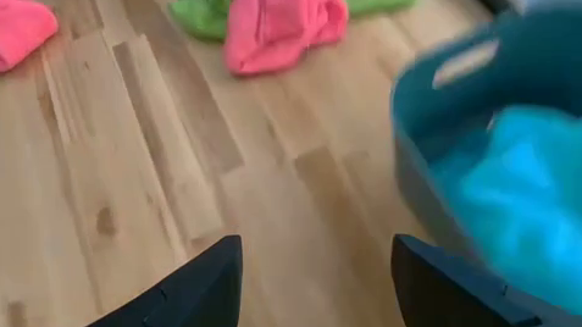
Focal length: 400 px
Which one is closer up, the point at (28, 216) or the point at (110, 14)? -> point at (28, 216)
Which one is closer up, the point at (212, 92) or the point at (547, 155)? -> point at (547, 155)
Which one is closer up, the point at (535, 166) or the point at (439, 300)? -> point at (439, 300)
